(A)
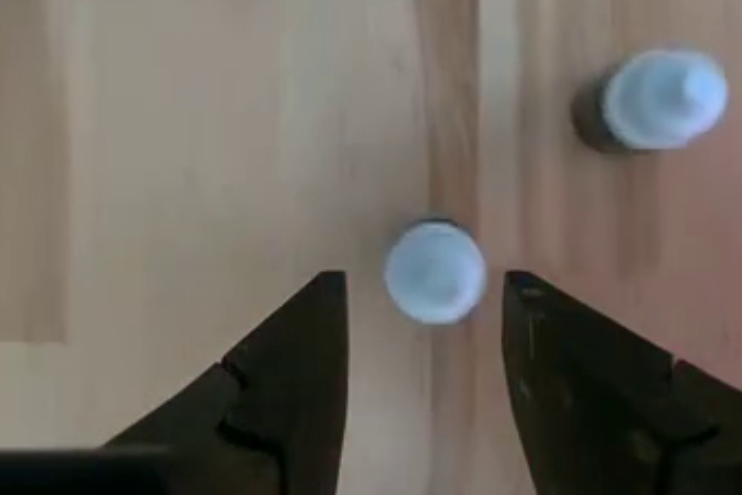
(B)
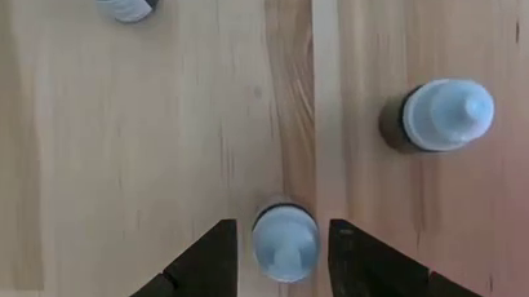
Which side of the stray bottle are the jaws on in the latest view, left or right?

left

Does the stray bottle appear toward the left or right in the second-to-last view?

right

